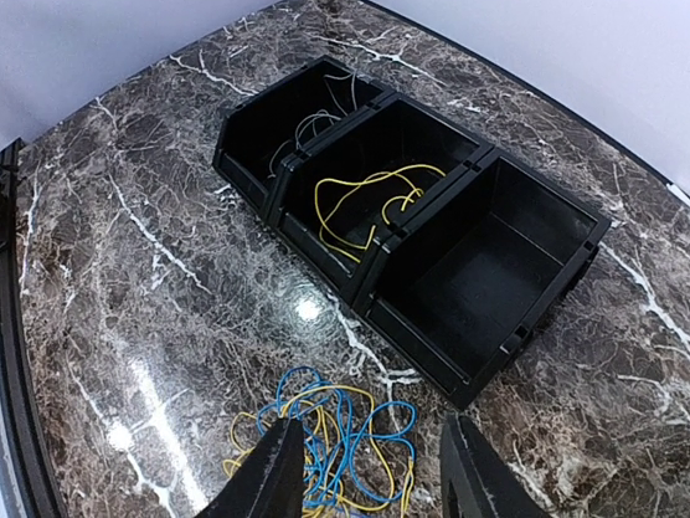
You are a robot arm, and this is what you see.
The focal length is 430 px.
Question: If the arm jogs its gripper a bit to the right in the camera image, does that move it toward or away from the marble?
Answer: away from

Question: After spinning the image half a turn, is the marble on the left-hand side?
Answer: no

